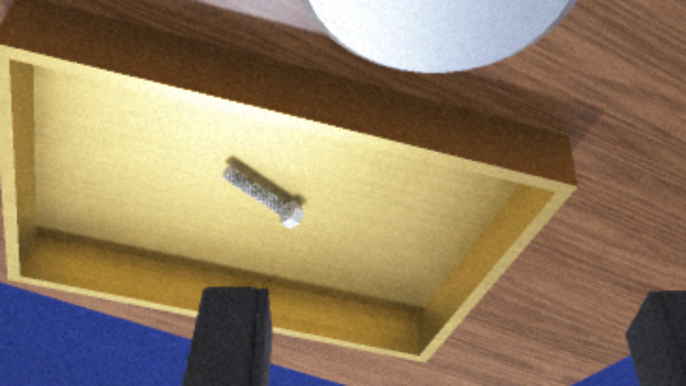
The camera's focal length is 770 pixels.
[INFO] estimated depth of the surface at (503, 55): 20cm.
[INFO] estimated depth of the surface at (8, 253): 44cm.
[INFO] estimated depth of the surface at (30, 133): 39cm.
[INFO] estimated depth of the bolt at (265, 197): 42cm.
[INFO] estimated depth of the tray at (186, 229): 46cm.
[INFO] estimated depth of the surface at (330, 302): 51cm.
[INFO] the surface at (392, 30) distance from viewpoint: 20cm.
